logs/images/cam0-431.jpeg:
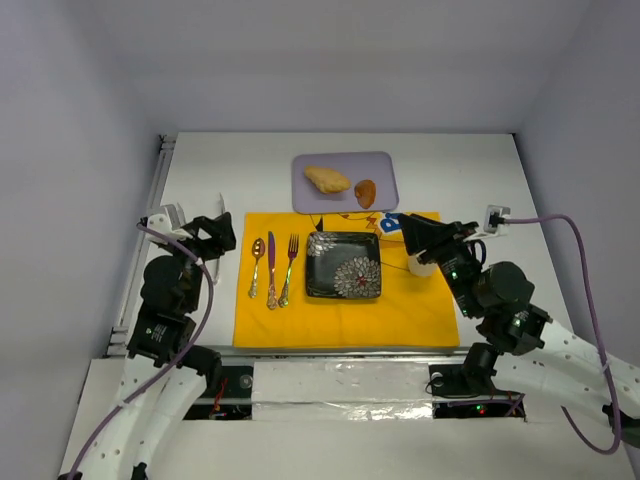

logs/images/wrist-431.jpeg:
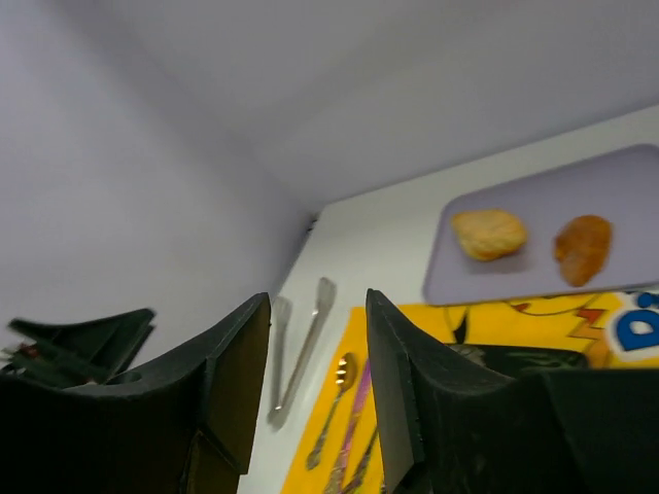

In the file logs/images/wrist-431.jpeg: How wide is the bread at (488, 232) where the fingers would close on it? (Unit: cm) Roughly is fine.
8 cm wide.
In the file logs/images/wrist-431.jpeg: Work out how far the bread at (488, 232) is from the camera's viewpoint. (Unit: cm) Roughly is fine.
It's 53 cm away.
